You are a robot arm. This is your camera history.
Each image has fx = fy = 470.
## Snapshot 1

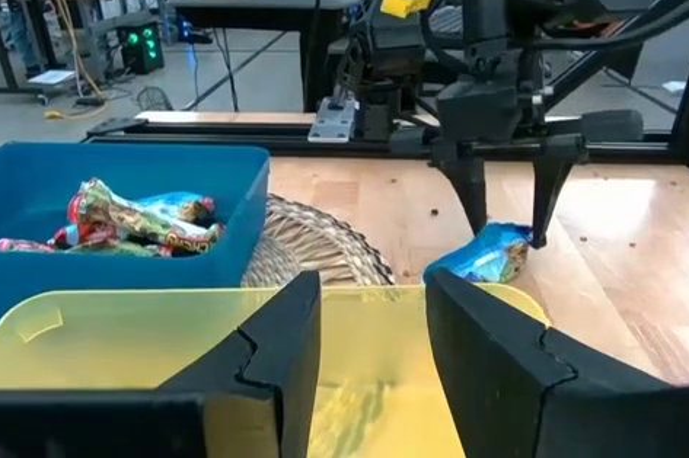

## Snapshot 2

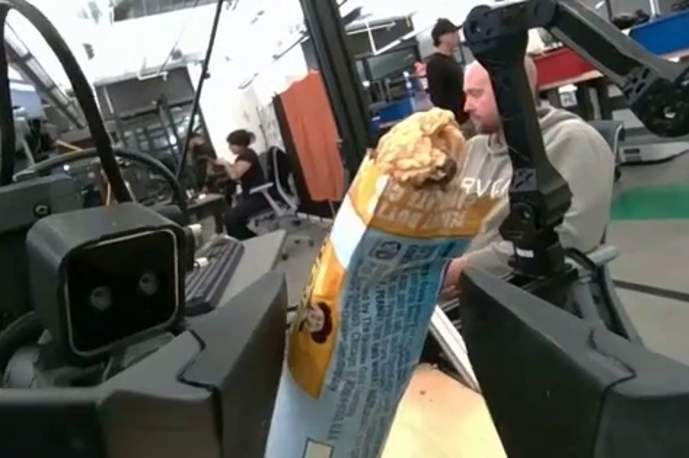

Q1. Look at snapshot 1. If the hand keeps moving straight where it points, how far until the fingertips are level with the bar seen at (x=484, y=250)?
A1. Roughly 8.2in ahead of the tips.

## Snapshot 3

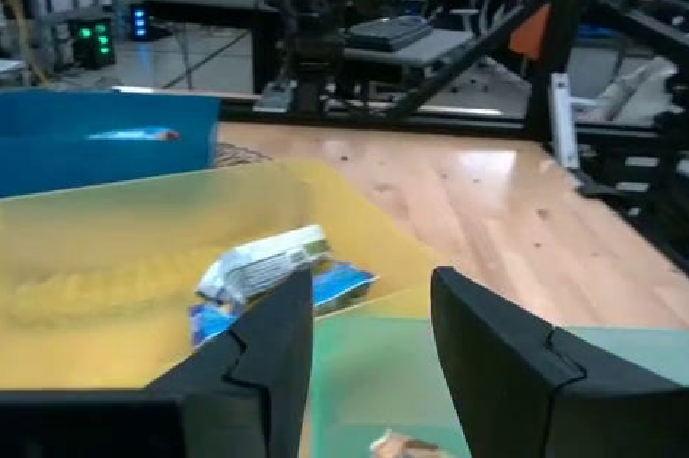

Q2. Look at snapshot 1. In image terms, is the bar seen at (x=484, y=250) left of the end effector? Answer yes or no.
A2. no

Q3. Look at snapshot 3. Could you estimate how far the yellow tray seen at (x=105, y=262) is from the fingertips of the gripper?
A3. I'd put it at 12.4in.

